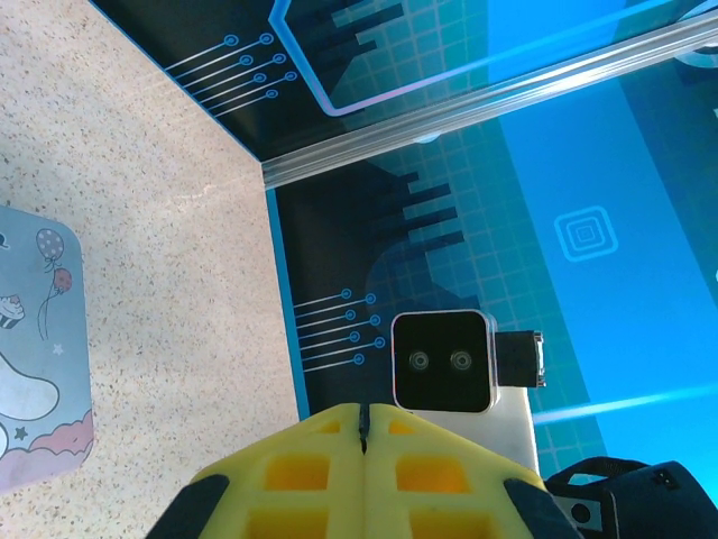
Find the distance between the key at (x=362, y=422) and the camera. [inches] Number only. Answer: 3.2
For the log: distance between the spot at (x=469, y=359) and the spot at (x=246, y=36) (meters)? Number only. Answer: 0.520
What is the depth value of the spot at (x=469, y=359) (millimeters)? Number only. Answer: 176
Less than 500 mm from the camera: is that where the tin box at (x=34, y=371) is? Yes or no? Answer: Yes.
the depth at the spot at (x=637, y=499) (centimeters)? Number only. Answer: 19.1
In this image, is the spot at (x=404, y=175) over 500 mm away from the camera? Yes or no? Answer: Yes.
